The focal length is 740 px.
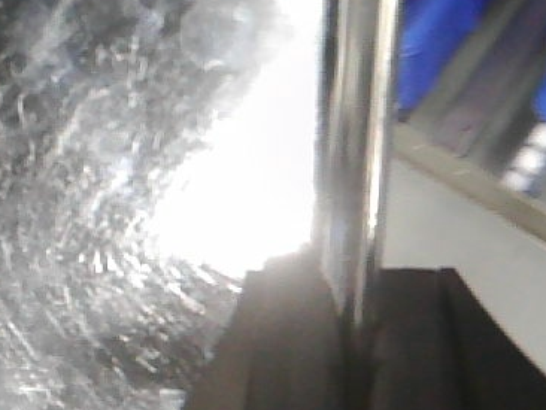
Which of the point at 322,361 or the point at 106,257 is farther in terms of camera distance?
the point at 106,257

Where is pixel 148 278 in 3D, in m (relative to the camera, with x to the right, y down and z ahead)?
(-0.024, 0.014, 0.151)

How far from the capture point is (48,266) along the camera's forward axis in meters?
0.152

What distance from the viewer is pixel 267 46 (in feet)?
0.478

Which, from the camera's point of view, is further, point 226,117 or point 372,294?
point 226,117

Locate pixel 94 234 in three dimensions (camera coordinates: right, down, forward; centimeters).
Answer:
(-3.5, 0.6, 15.1)

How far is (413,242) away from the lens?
1.031 m

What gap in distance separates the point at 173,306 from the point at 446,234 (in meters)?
0.914

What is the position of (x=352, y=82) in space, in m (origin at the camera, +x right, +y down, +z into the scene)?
(0.016, -0.025, 0.146)

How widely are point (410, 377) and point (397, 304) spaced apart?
0.044ft

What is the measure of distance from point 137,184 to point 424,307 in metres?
0.069

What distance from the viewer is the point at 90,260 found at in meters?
0.151

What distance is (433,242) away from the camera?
1.029m

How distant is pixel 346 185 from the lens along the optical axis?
0.142 meters

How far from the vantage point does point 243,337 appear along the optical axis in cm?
10.1

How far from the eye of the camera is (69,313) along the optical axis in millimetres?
153

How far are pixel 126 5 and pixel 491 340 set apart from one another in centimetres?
9.7

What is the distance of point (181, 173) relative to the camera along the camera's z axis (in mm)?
149

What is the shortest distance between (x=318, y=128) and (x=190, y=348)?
2.01 inches

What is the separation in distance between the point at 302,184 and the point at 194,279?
2.8cm

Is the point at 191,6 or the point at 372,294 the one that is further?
the point at 191,6
